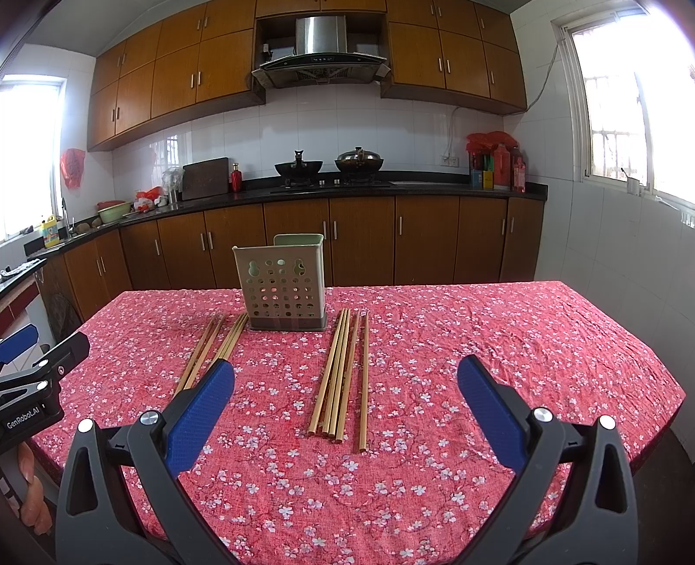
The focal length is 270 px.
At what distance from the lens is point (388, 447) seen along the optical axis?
0.737 feet

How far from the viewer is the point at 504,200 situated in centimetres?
149.1

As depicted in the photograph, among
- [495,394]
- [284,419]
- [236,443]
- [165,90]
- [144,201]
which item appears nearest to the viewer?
[495,394]

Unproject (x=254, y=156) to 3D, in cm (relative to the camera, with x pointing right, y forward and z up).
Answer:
(-70.5, 180.9, 95.6)

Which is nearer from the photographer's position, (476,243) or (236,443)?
(236,443)

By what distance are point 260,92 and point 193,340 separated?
6.044 feet

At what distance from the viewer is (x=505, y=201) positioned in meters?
1.497

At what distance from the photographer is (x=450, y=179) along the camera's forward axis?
6.446 ft

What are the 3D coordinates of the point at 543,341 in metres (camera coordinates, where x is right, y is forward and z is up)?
(0.326, 0.352, -0.098)

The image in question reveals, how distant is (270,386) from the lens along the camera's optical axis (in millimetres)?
306

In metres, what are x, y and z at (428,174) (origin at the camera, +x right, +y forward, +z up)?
(0.639, 1.944, 0.854)

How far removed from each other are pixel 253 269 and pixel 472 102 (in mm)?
2113

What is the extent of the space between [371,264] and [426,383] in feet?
4.375

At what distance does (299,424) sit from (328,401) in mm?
44

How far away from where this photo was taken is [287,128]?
5.735 feet

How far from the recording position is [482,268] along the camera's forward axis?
168.0 centimetres

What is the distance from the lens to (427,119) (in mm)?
1774

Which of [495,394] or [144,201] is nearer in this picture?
[495,394]

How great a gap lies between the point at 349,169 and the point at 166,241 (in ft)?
4.167

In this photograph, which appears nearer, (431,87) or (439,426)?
(439,426)

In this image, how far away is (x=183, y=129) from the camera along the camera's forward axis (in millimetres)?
1647

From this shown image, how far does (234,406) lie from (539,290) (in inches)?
26.18

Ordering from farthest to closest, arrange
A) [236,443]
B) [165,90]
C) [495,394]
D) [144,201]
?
[144,201] → [165,90] → [236,443] → [495,394]
